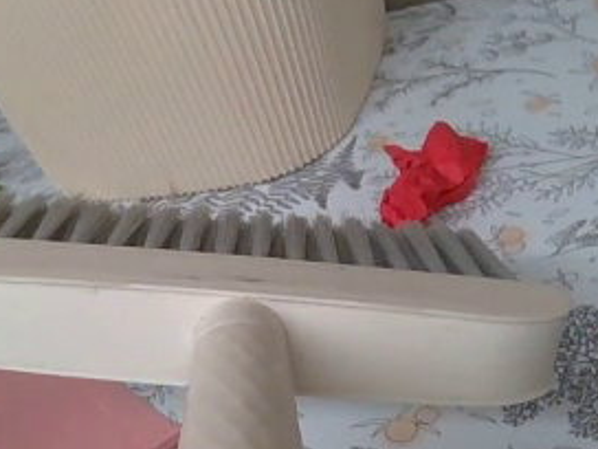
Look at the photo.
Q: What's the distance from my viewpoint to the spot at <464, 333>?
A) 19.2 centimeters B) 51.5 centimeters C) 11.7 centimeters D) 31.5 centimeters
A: A
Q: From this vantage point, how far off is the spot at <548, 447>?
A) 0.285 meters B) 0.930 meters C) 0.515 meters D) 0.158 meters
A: A
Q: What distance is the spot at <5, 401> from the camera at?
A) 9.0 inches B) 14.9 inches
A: B
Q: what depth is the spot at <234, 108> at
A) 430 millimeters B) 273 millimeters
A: A
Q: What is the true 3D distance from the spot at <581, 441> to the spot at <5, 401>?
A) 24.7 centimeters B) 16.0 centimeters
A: A
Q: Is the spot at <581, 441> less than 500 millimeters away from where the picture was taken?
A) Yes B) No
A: A
